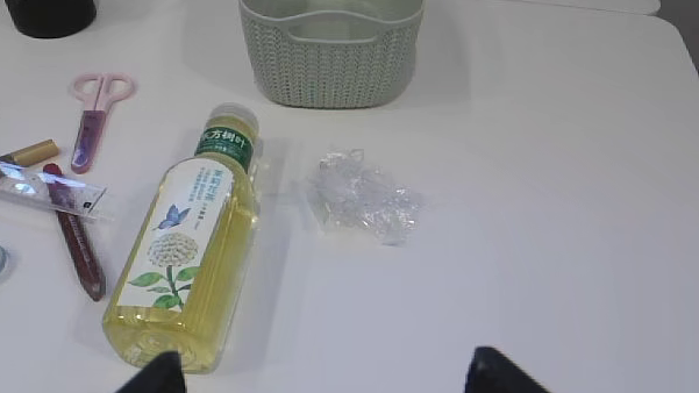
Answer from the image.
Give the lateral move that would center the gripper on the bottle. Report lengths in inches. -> left by 3.1 inches
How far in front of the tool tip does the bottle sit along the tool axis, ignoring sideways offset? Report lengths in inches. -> ~7.0 inches
